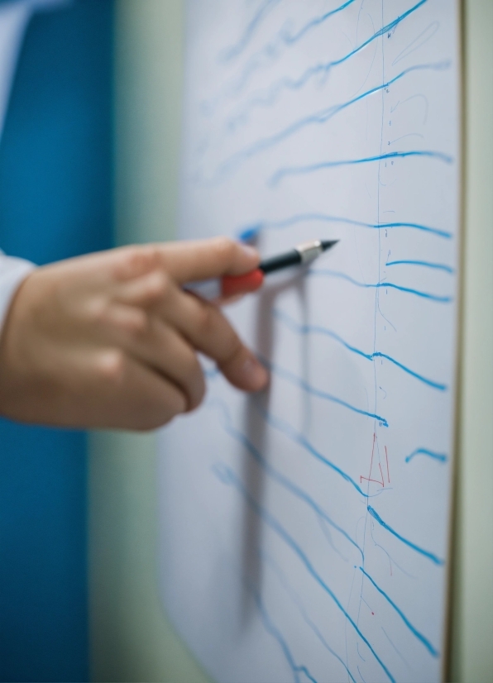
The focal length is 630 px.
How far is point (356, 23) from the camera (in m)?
0.33
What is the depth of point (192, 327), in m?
0.37
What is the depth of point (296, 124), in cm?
37.1
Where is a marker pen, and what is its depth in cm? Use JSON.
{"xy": [258, 274], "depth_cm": 37.1}
